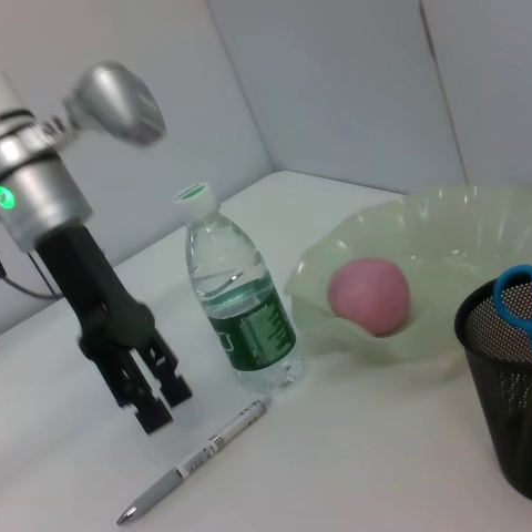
What width must the gripper clear to close on the bottle? Roughly is fine. Answer: The breadth of the bottle is about 6 cm.
Looking at this photo, what's the depth of the pen? Roughly is fine. Answer: The z-distance from the camera to the pen is 52 cm.
Distance from the bottle seen at (231, 277) to the fruit plate seen at (452, 237)? Roughly is fine. Answer: The vector from the fruit plate seen at (452, 237) to the bottle seen at (231, 277) has a length of 22 cm.
Between the fruit plate and the bottle, which is at greater depth? Answer: Of the pair the fruit plate and the bottle, the one farther out is the fruit plate.
